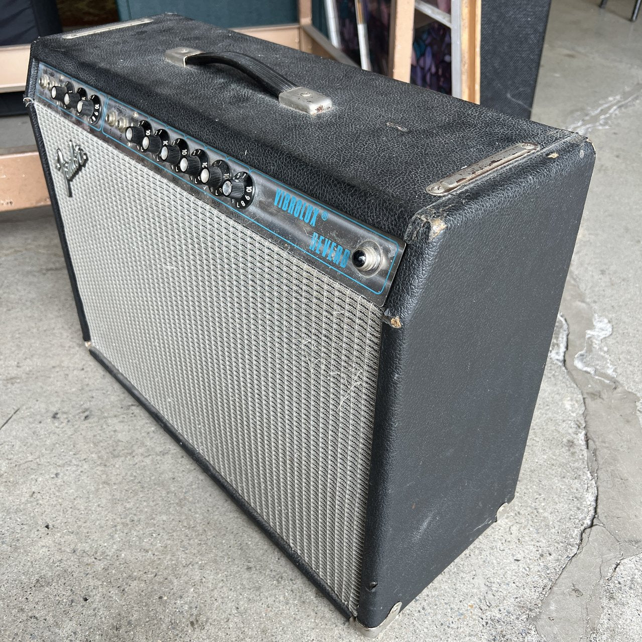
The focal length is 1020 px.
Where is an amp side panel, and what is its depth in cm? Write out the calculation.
Location: (465, 365)
Edge pixels: (377, 623), (569, 134)
Size in pixels = √((569 − 377)² + (623 − 134)²) = 525 px
Physical size ≈ 50.9 cm
Distance from the camera = focal length × physical size / size in pixels = 1020 × 50.9 / 525 = 98.9 cm
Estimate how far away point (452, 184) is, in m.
0.894
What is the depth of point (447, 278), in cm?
89.4
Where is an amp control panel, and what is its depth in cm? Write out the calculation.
Location: (233, 186)
Edge pixels: (38, 79), (392, 276)
Size in pixels = √((392 − 38)² + (276 − 79)²) = 405 px
Physical size ≈ 39.9 cm
Distance from the camera = focal length × physical size / size in pixels = 1020 × 39.9 / 405 = 100.5 cm
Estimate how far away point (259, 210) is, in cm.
99.2
